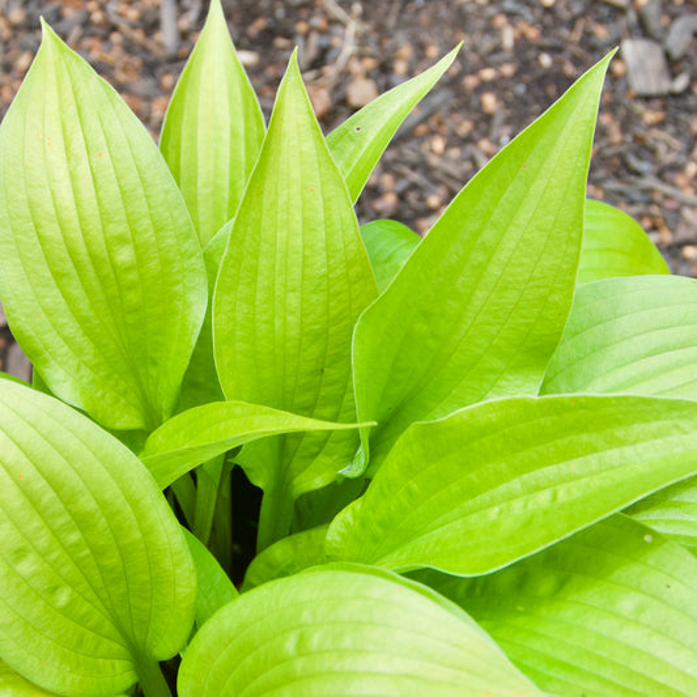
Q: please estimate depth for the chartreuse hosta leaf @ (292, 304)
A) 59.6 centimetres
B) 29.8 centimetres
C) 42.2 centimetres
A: C
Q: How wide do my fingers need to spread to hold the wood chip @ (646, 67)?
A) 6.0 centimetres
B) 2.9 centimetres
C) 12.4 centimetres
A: B
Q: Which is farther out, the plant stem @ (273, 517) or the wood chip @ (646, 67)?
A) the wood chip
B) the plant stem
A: A
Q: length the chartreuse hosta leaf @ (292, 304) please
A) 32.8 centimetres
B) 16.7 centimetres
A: B
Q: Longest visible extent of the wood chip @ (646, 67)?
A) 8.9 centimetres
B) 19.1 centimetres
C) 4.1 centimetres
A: C
